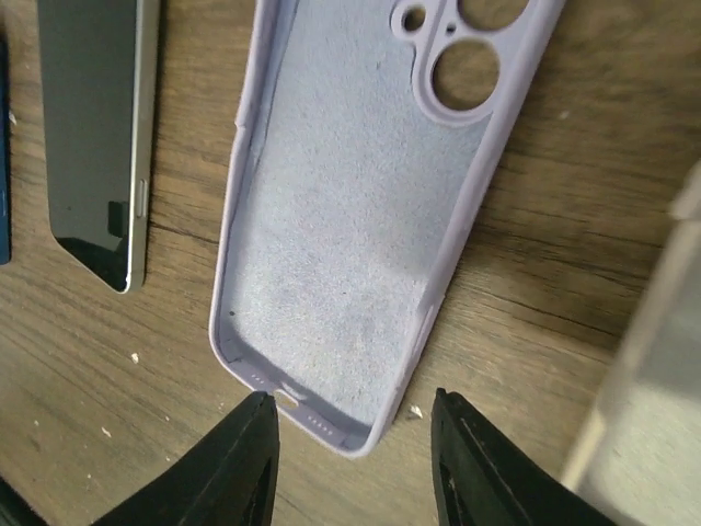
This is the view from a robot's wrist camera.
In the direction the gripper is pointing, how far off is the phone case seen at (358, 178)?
Roughly 0.052 metres.
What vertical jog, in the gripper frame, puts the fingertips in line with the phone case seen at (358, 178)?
Up by 0.041 metres.
